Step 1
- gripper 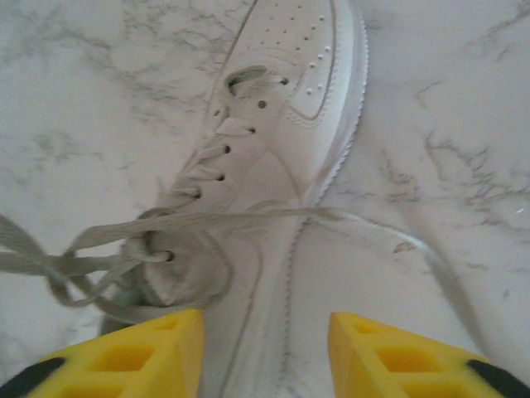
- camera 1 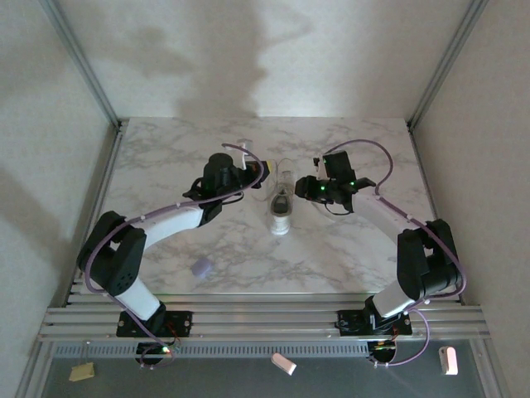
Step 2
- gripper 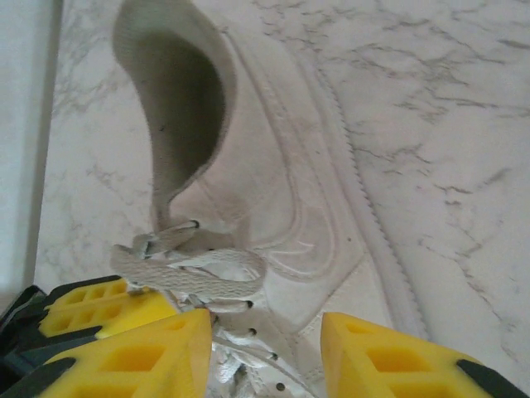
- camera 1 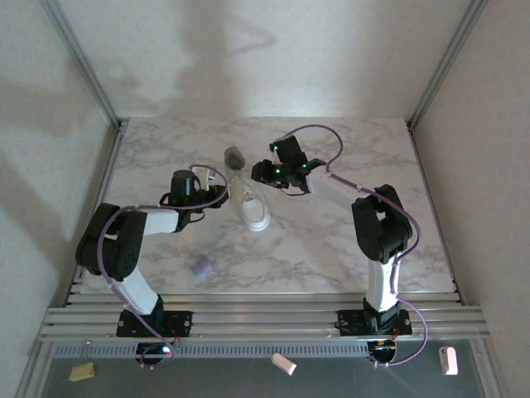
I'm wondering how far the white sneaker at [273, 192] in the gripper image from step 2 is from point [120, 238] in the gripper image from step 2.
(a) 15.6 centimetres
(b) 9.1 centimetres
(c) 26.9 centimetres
c
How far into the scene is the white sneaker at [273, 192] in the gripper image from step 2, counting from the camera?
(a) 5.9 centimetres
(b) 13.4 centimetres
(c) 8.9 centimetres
b
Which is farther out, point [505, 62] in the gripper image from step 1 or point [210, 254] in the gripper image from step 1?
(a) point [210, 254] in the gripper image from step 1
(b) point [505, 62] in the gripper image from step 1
b
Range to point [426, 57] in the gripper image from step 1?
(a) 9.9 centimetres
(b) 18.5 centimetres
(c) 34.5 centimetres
b
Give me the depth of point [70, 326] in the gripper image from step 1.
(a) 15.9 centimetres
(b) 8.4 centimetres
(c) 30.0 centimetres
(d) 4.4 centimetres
c
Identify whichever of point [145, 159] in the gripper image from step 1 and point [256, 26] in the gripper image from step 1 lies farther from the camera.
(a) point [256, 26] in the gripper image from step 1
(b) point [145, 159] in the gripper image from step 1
b
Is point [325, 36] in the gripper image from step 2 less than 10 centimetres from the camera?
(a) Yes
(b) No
b
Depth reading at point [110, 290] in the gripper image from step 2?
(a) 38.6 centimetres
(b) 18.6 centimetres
b
